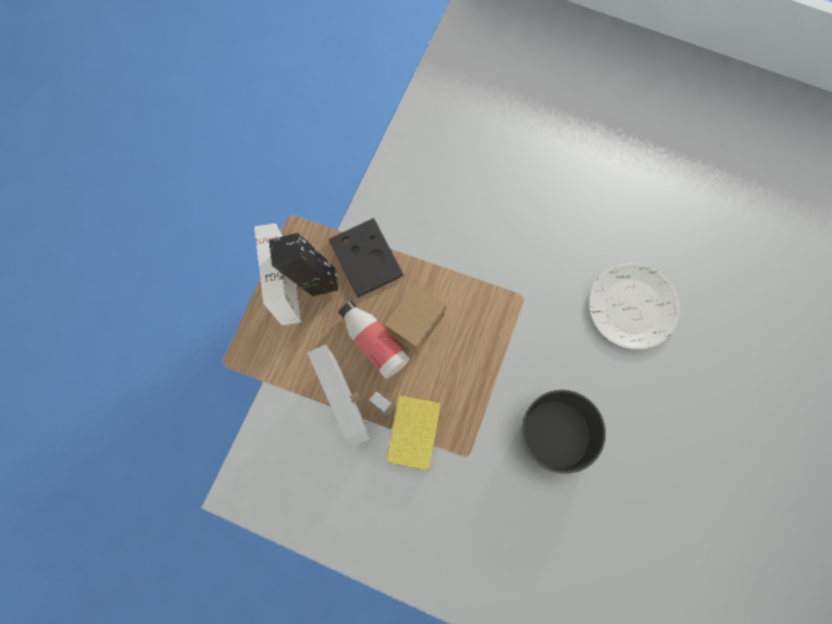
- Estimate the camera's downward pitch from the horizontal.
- 75 deg
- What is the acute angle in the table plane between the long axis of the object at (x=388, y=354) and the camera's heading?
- 37 deg
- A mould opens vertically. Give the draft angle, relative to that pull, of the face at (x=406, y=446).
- 90 deg
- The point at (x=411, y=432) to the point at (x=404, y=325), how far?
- 16 cm
